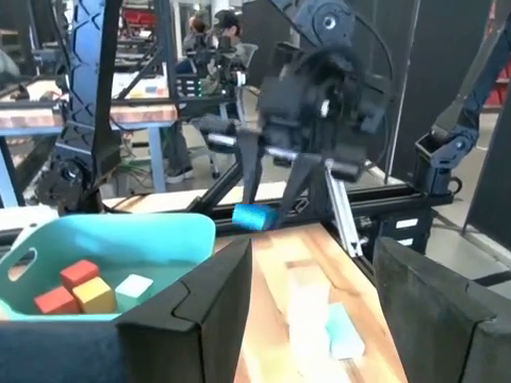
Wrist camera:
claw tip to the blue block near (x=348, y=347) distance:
28 cm
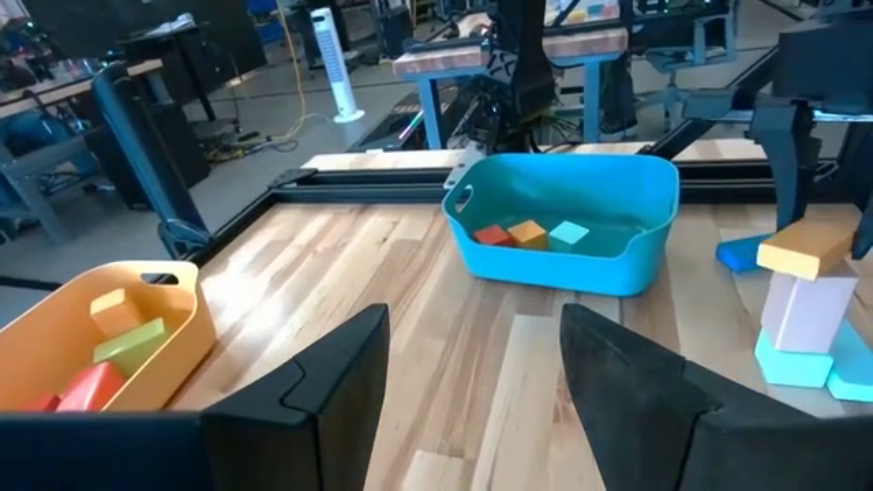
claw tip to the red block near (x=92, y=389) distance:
40 cm
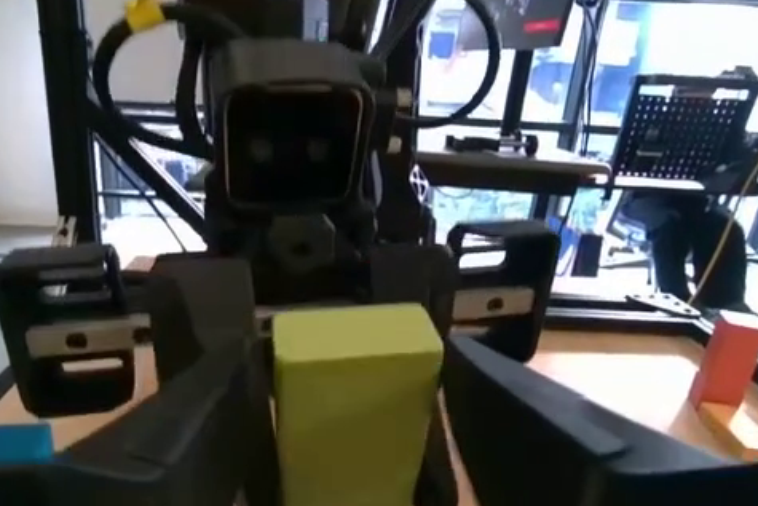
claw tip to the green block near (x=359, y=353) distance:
2 cm
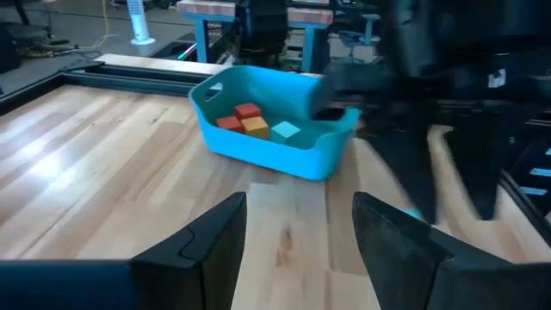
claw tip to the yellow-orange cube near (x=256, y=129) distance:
27 cm
